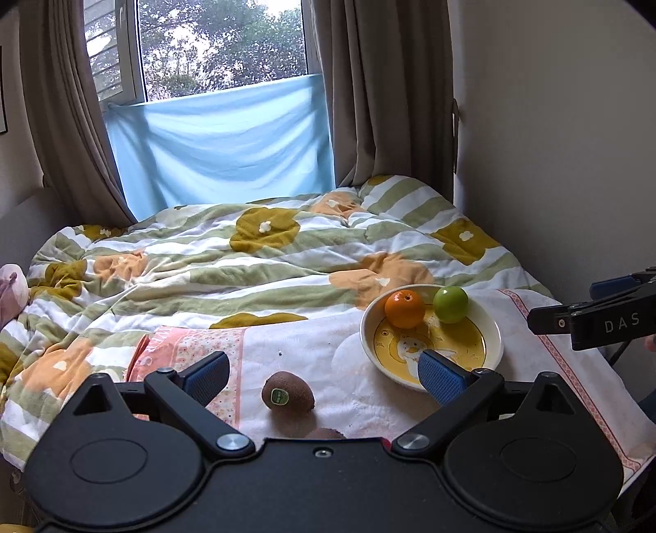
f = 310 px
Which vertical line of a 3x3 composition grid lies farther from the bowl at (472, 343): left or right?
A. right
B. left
B. left
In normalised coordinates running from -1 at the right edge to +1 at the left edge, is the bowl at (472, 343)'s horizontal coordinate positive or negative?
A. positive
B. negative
B. negative
